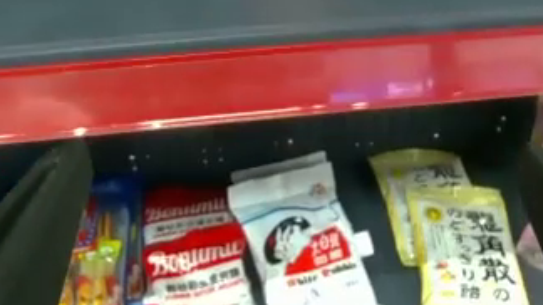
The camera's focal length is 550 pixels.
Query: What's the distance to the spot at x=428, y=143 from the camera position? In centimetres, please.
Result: 82.0 centimetres.
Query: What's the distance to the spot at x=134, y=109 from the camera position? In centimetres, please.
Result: 31.4 centimetres.
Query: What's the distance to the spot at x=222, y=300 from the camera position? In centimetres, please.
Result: 62.3 centimetres.
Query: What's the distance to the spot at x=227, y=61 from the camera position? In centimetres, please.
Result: 31.4 centimetres.
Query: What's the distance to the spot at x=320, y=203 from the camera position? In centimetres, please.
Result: 70.1 centimetres.
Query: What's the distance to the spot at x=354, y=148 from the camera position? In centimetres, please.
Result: 80.8 centimetres.
